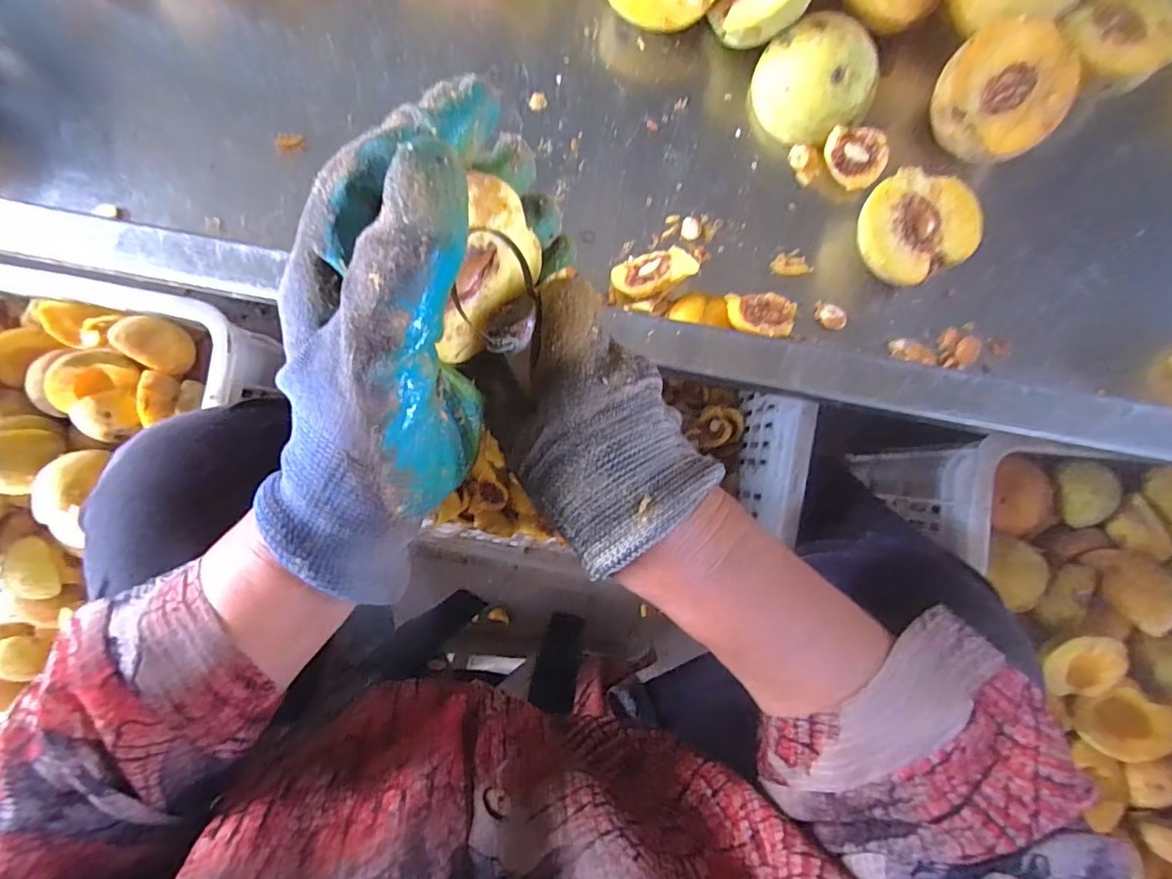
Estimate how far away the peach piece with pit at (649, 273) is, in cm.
32.2
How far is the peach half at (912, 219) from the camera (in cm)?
30.8
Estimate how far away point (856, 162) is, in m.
0.310
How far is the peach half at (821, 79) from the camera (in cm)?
31.5
